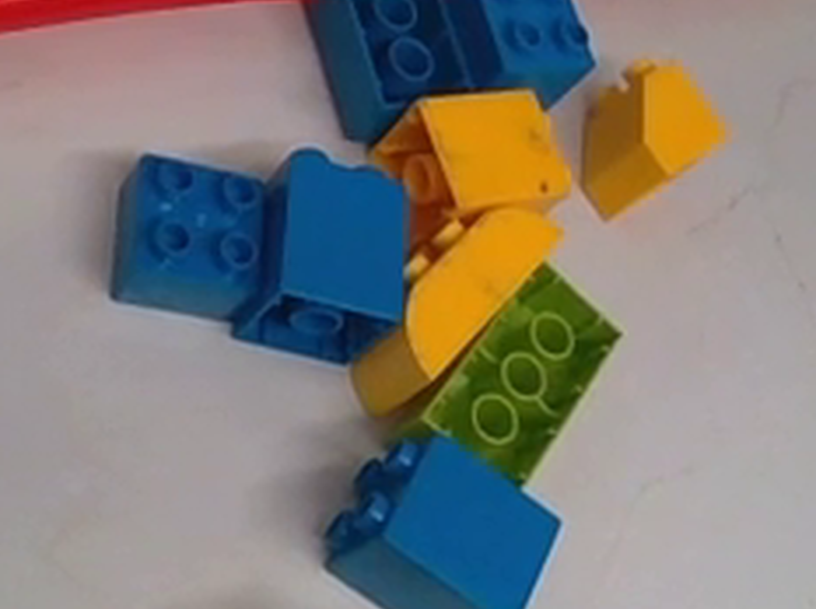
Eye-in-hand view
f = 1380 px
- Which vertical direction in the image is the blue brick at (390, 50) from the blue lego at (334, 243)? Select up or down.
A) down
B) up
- B)
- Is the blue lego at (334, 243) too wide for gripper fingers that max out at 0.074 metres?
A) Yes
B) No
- B)
